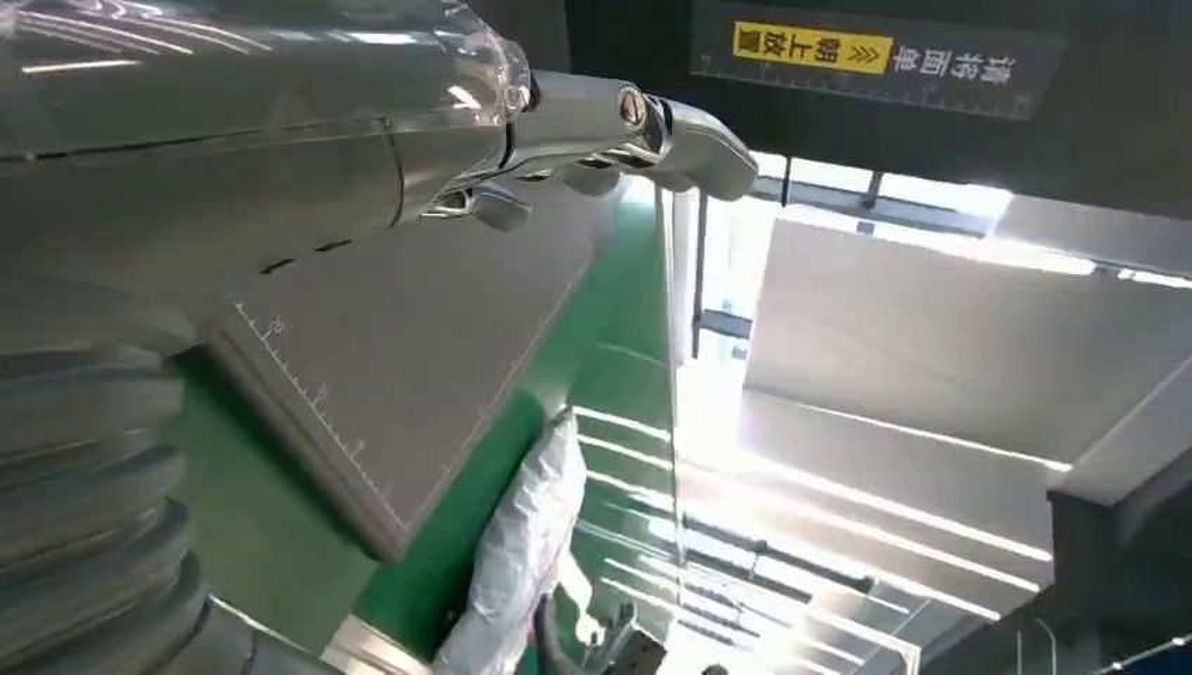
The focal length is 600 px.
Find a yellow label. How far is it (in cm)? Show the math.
Location: (792, 45)
Edges: (734, 39), (889, 56)
Apparent size = sqrt((889 - 734)^2 + (56 - 39)^2) = 156 px
Actual size: about 9.0 cm
Distance from the camera = focal length * actual size / apparent size = 600 * 9.0 / 156 = 34.6 cm
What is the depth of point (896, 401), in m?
2.999
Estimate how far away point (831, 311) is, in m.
2.847
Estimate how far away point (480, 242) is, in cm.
39.3
